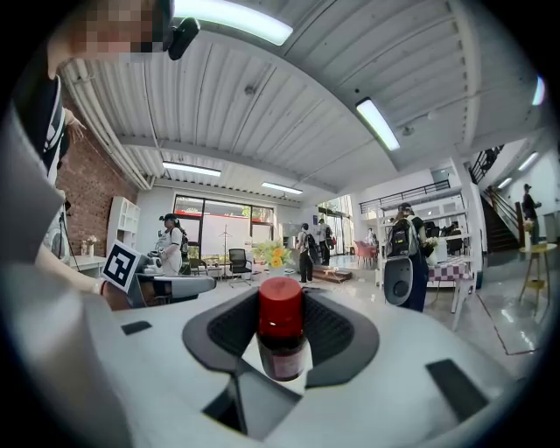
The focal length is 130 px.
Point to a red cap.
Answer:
(280,306)

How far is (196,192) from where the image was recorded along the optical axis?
3738 millimetres

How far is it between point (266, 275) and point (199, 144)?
3946 mm

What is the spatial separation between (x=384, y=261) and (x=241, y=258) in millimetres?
3597

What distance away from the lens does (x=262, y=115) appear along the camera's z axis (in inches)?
64.51

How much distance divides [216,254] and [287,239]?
7.919ft

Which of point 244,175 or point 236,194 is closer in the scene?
point 244,175

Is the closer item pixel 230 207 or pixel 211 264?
pixel 211 264

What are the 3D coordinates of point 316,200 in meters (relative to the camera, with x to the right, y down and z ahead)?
(1.346, -0.720, 4.764)

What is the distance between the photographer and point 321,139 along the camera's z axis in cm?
212.1

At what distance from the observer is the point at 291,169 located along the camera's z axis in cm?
316.1

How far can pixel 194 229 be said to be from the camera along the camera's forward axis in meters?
3.709

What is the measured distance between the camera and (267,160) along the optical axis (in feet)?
9.176

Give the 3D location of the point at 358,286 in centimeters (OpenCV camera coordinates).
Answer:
(191.5, 162.9, 274.9)

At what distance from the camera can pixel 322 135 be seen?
201.4 cm

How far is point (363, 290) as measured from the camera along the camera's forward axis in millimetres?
2432

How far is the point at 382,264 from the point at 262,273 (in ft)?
11.223

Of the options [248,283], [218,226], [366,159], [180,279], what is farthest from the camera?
[218,226]
